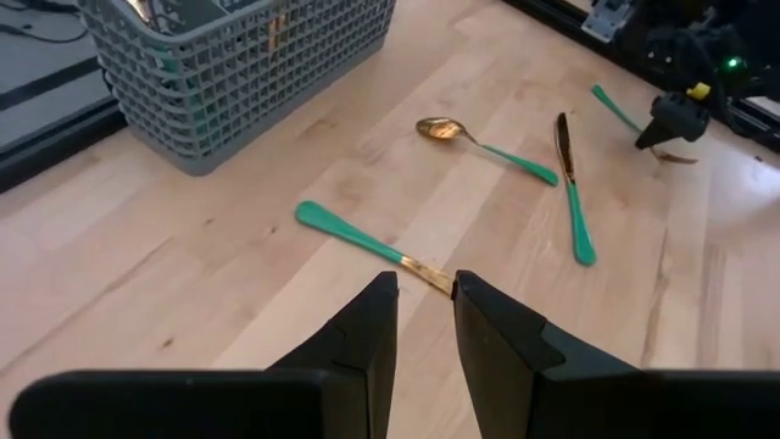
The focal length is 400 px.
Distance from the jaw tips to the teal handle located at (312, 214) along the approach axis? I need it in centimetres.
I'd say 22.2cm.

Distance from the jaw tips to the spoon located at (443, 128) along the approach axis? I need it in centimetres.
I'd say 34.1cm.

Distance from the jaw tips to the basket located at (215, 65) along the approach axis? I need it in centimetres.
I'd say 19.4cm.

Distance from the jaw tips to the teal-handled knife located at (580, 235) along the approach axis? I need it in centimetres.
I'd say 27.1cm.

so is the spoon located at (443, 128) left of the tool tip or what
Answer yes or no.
No

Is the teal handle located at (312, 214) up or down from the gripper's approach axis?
The gripper should go down.

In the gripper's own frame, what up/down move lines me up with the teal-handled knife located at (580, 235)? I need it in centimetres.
It's 9.1cm down.

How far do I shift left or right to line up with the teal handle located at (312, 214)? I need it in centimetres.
Maybe 7.9cm left.

